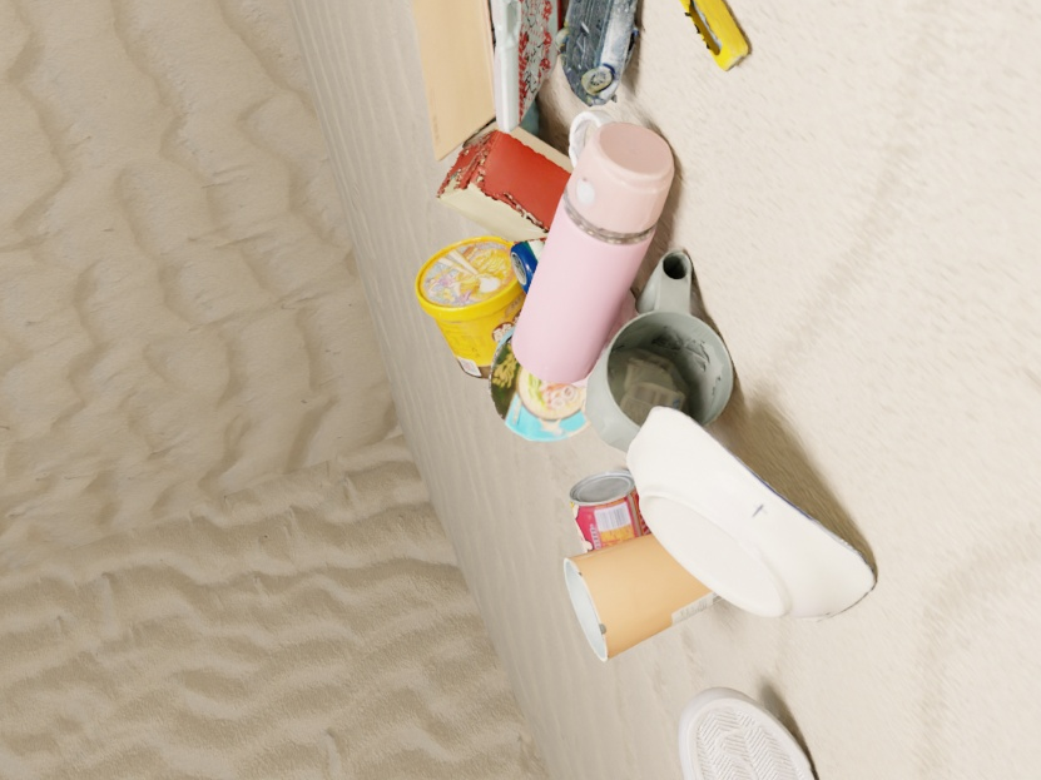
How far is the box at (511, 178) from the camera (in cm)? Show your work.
Edge pixels: (457, 153), (556, 209)
Real size across the view ≈ 9.3 cm
Size in pixels = √((556 - 457)² + (209 - 153)²) = 114 px
Focal length ≈ 1150 px
Distance = focal length × real size / size in pixels = 1150 × 9.3 / 114 = 93.8 cm
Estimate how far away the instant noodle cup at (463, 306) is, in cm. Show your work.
Edge pixels: (476, 237), (476, 377)
Real size across the view ≈ 14.9 cm
Size in pixels = 377 - 237 = 140 px
Distance = focal length × real size / size in pixels = 1150 × 14.9 / 140 = 122.4 cm
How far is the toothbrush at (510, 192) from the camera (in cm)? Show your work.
Edge pixels: (520, 131), (519, 242)
Real size across the view ≈ 10.9 cm
Size in pixels = √((520 - 519)² + (242 - 131)²) = 111 px
Distance = focal length × real size / size in pixels = 1150 × 10.9 / 111 = 112.9 cm
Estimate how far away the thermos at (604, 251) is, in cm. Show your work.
Edge pixels: (642, 125), (545, 382)
Real size across the view ≈ 18.6 cm
Size in pixels = √((642 - 545)² + (382 - 125)²) = 275 px
Distance = focal length × real size / size in pixels = 1150 × 18.6 / 275 = 77.8 cm
